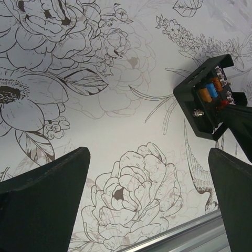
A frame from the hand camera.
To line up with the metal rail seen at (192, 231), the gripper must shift right.
